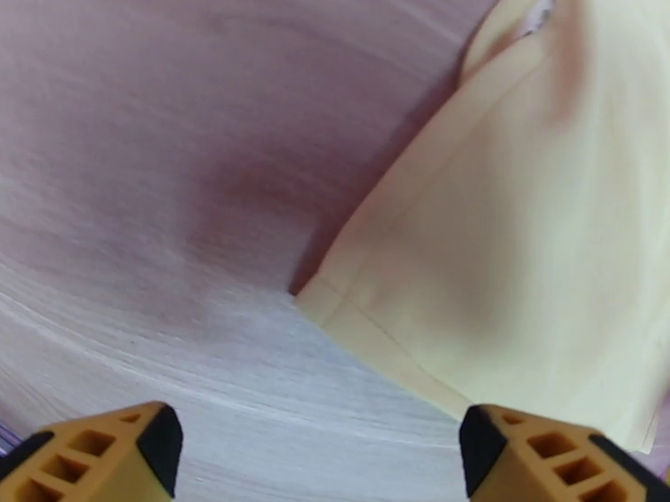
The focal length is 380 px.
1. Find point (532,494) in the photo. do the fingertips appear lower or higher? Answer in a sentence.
In the photo, the fingertips appear higher than point (532,494).
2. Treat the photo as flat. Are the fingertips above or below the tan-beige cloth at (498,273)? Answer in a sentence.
In the photo, the fingertips are below the tan-beige cloth at (498,273).
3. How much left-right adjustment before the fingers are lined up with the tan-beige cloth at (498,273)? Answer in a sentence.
The left/right displacement of the tan-beige cloth at (498,273) relative to the tool tip is 7.9 centimetres right.
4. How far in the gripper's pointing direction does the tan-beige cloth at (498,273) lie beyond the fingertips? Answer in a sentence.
The forward offset of the tan-beige cloth at (498,273) from the gripper's fingertips along the tool axis is 7.2 centimetres.
